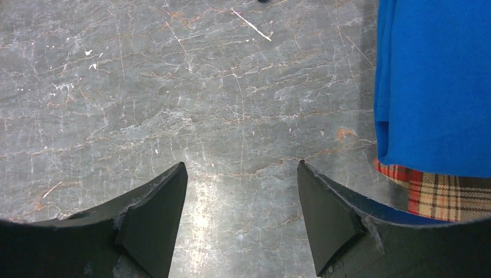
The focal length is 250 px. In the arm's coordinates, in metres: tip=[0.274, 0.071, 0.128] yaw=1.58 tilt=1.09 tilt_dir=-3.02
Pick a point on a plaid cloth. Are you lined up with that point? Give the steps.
Plaid cloth: at (449, 198)
Spot straight below the gripper: (267, 177)
Error right in the image ≈ 0.138 m
Error up in the image ≈ -0.020 m
Image right, in the arm's axes = (cos(yaw), sin(yaw)) = (cos(1.58), sin(1.58)) = (-0.009, 1.000)
Image up, in the arm's axes = (-sin(yaw), cos(yaw)) = (-1.000, -0.009)
Move = error right · image right + error up · image up = 0.138 · (-0.009, 1.000) + (-0.020) · (-1.000, -0.009) = (0.019, 0.138) m
Target = tip + move = (0.274, 0.071) + (0.019, 0.138) = (0.293, 0.209) m
Length of the move = √(0.019² + 0.138²) = 0.139 m
Lined up (within 0.02 m)? 0.139 ≥ 0.02, so no
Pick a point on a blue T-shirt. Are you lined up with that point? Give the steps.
Blue T-shirt: at (432, 107)
Spot straight below the gripper: (267, 177)
Error right in the image ≈ 0.120 m
Error up in the image ≈ 0.039 m
Image right, in the arm's axes = (cos(yaw), sin(yaw)) = (cos(1.58), sin(1.58)) = (-0.009, 1.000)
Image up, in the arm's axes = (-sin(yaw), cos(yaw)) = (-1.000, -0.009)
Move = error right · image right + error up · image up = 0.120 · (-0.009, 1.000) + 0.039 · (-1.000, -0.009) = (-0.040, 0.120) m
Target = tip + move = (0.274, 0.071) + (-0.040, 0.120) = (0.234, 0.191) m
Length of the move = √((-0.040)² + 0.120²) = 0.126 m
Lined up (within 0.02 m)? 0.126 ≥ 0.02, so no
